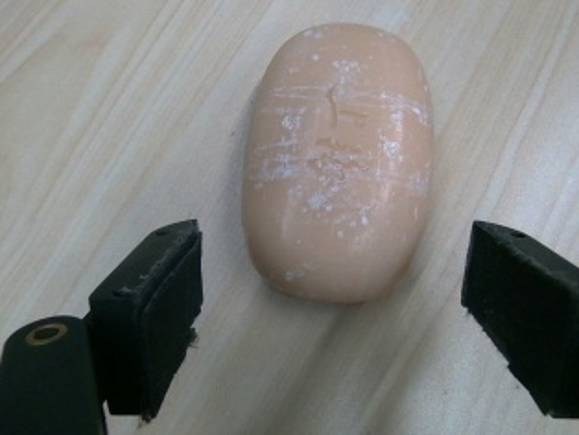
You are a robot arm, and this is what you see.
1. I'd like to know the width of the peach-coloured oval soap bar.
Around 2.1 inches
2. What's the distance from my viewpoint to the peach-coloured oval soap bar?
Around 4.4 inches
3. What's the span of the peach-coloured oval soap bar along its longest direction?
Around 3.4 inches
